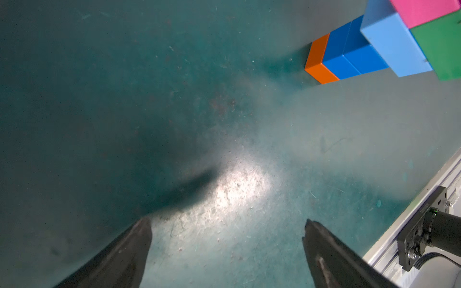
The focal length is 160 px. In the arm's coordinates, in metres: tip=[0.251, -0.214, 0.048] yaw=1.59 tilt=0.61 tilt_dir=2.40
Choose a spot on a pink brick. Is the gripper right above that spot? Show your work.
Pink brick: at (418, 12)
Where the gripper would land: (208, 206)
Error right in the picture ≈ 0.082 m
Error up in the picture ≈ 0.109 m
Picture right, in the arm's axes = (cos(yaw), sin(yaw)) = (cos(1.59), sin(1.59)) = (-0.019, 1.000)
Picture up, in the arm's axes = (-sin(yaw), cos(yaw)) = (-1.000, -0.019)
Move = error right * picture right + error up * picture up = 0.082 * (-0.019, 1.000) + 0.109 * (-1.000, -0.019) = (-0.111, 0.080) m
Goal = tip + move = (0.251, -0.214) + (-0.111, 0.080) = (0.140, -0.134) m
Length of the move = sqrt((-0.111)^2 + 0.080^2) = 0.137 m
Lined up (within 0.02 m)? 0.137 >= 0.02, so no
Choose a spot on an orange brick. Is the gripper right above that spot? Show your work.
Orange brick: at (314, 68)
Where the gripper would land: (208, 206)
Error right in the picture ≈ 0.103 m
Error up in the picture ≈ 0.111 m
Picture right, in the arm's axes = (cos(yaw), sin(yaw)) = (cos(1.59), sin(1.59)) = (-0.019, 1.000)
Picture up, in the arm's axes = (-sin(yaw), cos(yaw)) = (-1.000, -0.019)
Move = error right * picture right + error up * picture up = 0.103 * (-0.019, 1.000) + 0.111 * (-1.000, -0.019) = (-0.113, 0.101) m
Goal = tip + move = (0.251, -0.214) + (-0.113, 0.101) = (0.138, -0.113) m
Length of the move = sqrt((-0.113)^2 + 0.101^2) = 0.152 m
Lined up (within 0.02 m)? 0.152 >= 0.02, so no
